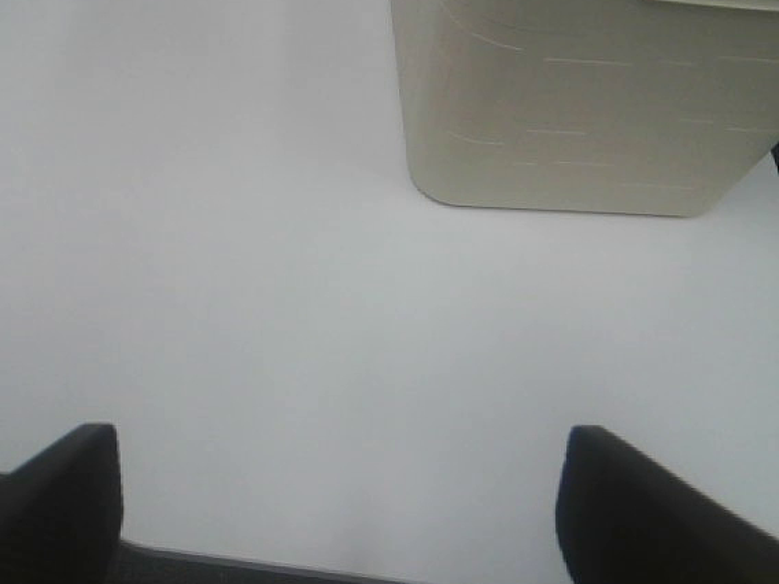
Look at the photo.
Up/down to aim the fingers at the beige bin at (584, 100) (camera frame): Up
the beige bin at (584, 100) lateral offset from the gripper axis: Right 13.6 centimeters
fingertips to the beige bin at (584, 100) along approach axis: 27.7 centimeters
